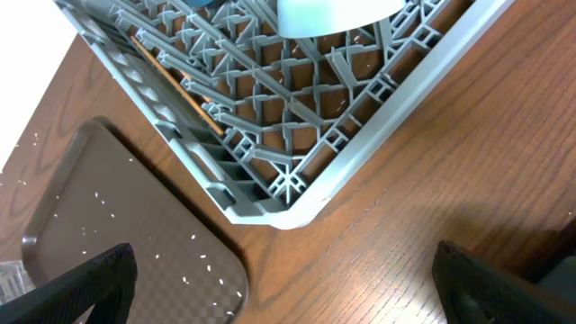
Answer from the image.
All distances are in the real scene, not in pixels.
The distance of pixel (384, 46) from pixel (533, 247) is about 229 millimetres.
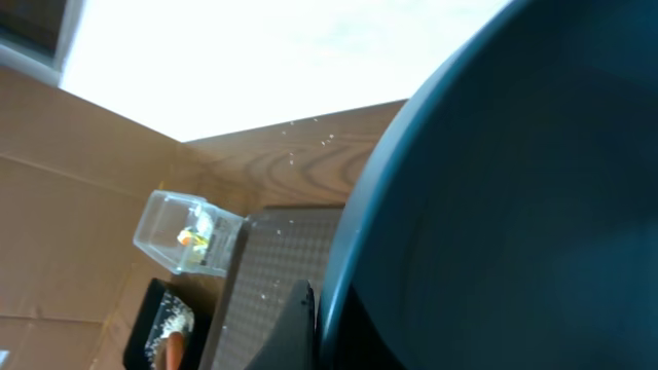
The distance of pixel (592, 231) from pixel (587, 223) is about 5 millimetres.
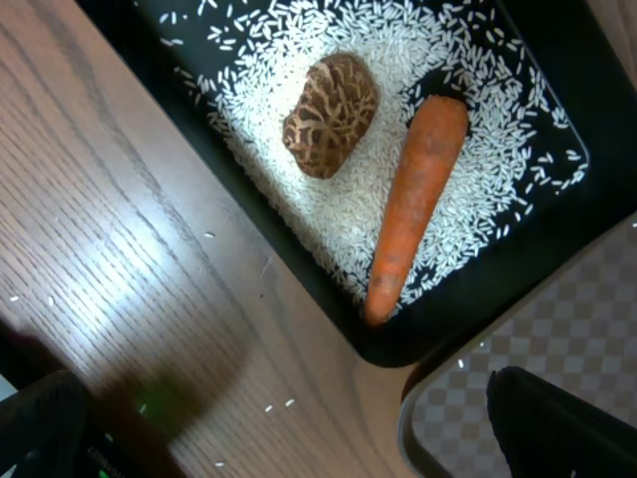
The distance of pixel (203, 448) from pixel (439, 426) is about 163 millimetres.
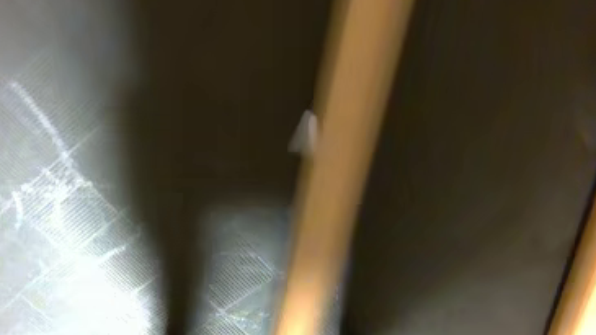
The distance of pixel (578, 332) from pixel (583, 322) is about 2 millimetres.
